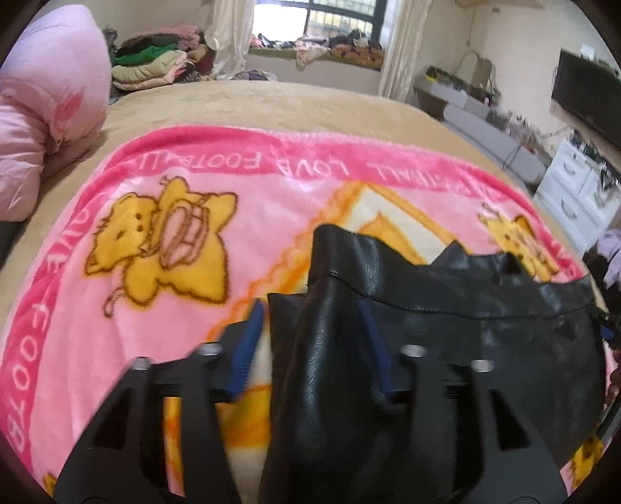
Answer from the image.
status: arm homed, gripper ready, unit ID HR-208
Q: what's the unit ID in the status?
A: HR-208
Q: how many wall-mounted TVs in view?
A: just one
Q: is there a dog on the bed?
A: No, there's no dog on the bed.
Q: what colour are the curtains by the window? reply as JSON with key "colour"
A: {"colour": "white"}
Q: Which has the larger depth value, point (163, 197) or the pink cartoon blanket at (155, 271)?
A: point (163, 197)
